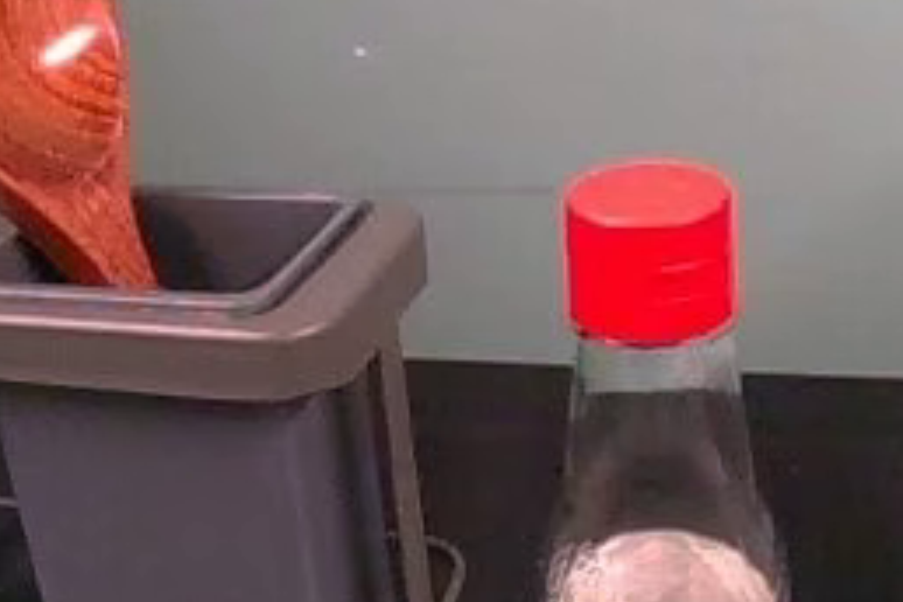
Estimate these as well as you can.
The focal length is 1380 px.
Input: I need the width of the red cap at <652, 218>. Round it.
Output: From the image, the width of the red cap at <652, 218> is estimated at 3 cm.
